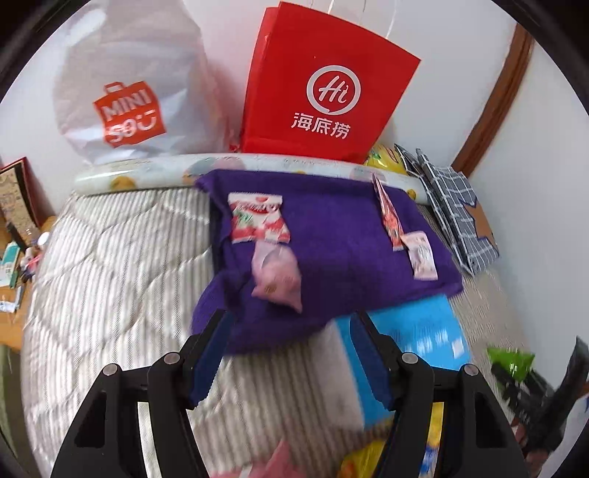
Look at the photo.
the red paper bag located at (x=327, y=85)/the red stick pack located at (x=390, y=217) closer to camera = The red paper bag.
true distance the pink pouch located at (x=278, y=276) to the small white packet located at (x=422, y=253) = 0.216 meters.
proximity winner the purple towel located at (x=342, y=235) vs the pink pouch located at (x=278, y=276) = The pink pouch.
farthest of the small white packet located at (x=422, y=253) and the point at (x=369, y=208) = The point at (x=369, y=208).
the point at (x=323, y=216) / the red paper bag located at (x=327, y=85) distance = 0.196 meters.
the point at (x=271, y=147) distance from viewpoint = 0.328 meters.
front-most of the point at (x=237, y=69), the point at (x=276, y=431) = The point at (x=276, y=431).
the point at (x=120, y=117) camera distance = 0.182 meters.
